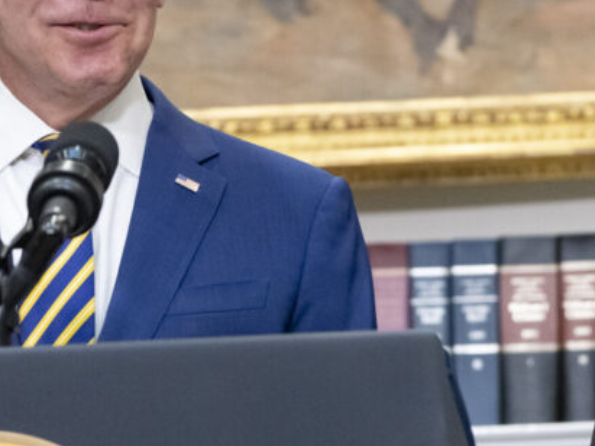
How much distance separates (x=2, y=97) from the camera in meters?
2.44

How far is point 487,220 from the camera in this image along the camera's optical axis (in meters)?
4.93

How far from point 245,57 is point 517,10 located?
0.67 meters

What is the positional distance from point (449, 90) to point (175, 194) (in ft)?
8.68

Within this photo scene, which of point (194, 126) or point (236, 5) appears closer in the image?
point (194, 126)

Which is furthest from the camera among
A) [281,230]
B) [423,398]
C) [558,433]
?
[558,433]

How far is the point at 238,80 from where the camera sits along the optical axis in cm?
498

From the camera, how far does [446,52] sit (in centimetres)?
492

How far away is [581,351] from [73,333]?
2515 mm

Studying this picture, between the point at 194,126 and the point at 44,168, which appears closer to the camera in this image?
the point at 44,168

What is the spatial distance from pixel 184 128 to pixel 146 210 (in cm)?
19

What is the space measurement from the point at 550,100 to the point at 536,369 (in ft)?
2.29

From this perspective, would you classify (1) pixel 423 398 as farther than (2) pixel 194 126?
No

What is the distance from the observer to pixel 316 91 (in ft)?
16.2

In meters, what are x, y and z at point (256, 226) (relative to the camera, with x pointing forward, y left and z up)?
(2.35, 0.05, 0.00)

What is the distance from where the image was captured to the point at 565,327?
4506 mm

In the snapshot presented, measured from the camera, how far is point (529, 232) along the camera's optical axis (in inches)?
193

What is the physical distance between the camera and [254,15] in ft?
16.4

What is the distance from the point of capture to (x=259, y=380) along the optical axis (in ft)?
4.86

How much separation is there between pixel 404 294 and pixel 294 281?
2.27m

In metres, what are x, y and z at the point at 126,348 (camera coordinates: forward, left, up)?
(1.49, 0.12, -0.09)

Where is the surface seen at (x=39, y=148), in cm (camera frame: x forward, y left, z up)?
(234, 29, 8)

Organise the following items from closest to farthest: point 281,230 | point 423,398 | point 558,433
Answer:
1. point 423,398
2. point 281,230
3. point 558,433
